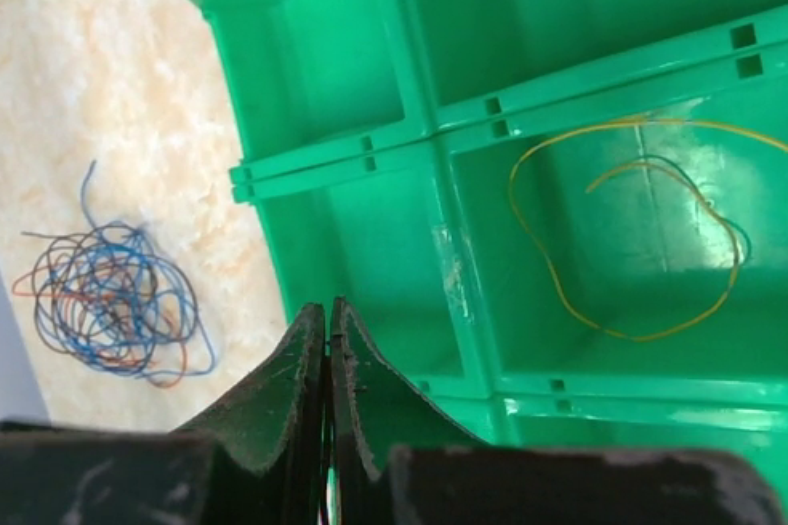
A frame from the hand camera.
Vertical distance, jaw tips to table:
21.4 cm
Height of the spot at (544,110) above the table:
7.7 cm
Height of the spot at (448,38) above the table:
6.0 cm
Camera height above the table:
31.9 cm
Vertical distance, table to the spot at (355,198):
0.0 cm
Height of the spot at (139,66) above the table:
0.0 cm
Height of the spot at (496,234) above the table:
5.6 cm
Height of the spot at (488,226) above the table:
6.2 cm
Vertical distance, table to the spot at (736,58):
7.8 cm
